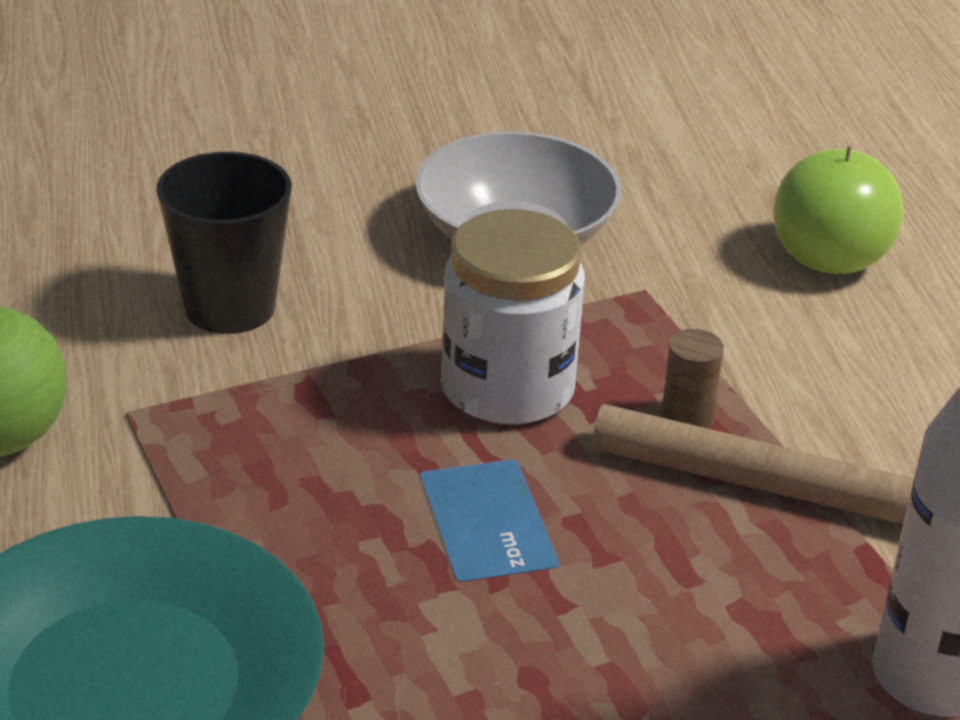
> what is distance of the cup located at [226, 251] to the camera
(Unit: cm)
Its depth is about 108.4 centimeters.
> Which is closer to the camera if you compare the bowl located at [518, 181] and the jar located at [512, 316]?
The jar is closer to the camera.
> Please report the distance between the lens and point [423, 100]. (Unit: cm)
The depth is 135.8 centimeters.
